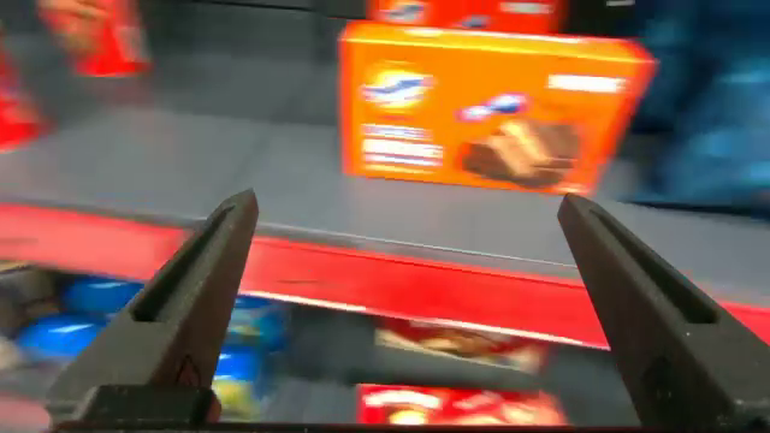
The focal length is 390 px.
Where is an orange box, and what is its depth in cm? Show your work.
Location: (479, 108)
Endpoints: (487, 187), (498, 34)
Size in the image = √((498 - 487)² + (187 - 34)²) = 153 px
Real size ≈ 10.5 cm
Depth = focal length · real size / size in the image = 390 · 10.5 / 153 = 26.8 cm
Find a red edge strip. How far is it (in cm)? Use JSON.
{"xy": [531, 306], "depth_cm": 24.5}
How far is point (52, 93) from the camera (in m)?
0.390
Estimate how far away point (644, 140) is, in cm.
36.4
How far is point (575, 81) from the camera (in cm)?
23.8
